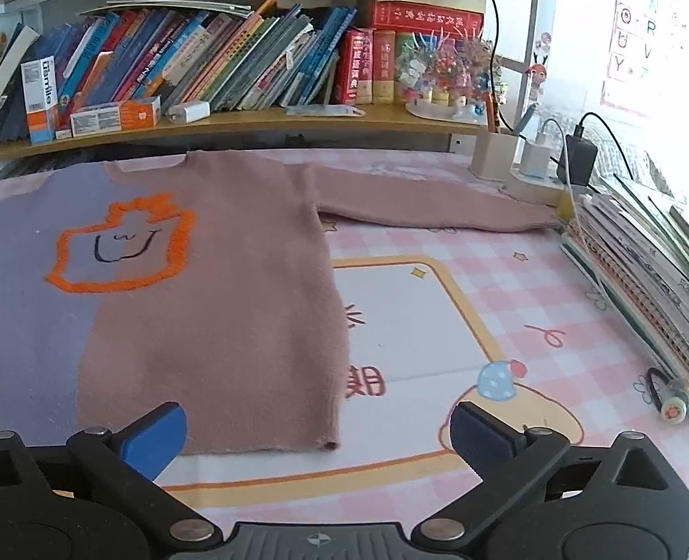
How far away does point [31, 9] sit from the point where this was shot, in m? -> 0.562
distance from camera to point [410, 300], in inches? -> 13.4
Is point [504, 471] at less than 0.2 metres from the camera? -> yes
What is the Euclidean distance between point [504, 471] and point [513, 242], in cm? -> 40.5
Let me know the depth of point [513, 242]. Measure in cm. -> 43.8
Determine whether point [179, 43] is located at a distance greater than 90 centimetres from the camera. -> no
